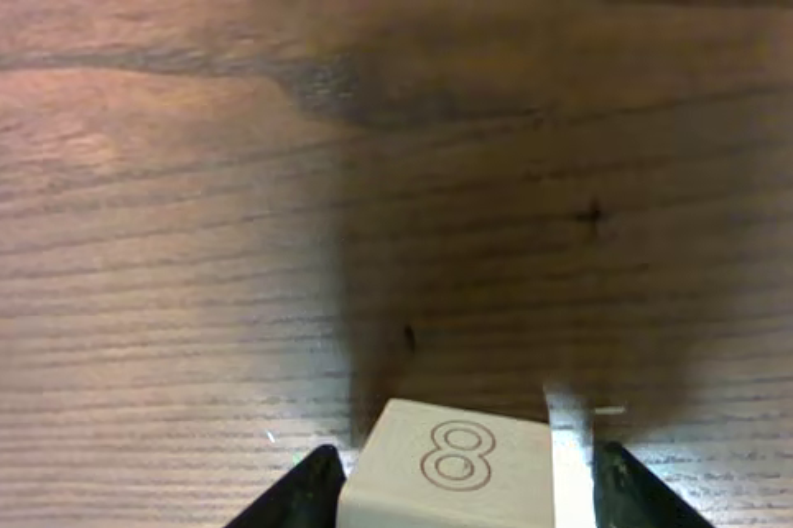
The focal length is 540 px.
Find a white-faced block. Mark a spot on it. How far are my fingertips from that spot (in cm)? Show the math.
Where the fingertips would meet: at (458, 489), depth ≈ 9.5 cm
White-faced block: at (443, 517), depth ≈ 6.8 cm
Ahead = object depth − fingertip depth = 6.8 − 9.5 = -2.7 cm
Right of the fingertips ≈ -0.2 cm
Down from the fingertips ≈ -0.6 cm
Total distance = √(ahead² + right² + down²) = √((-2.7)² + (-0.2)² + (-0.6)²) = 2.8 cm
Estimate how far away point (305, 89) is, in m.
0.086
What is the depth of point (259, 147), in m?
0.090
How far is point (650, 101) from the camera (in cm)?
8.0
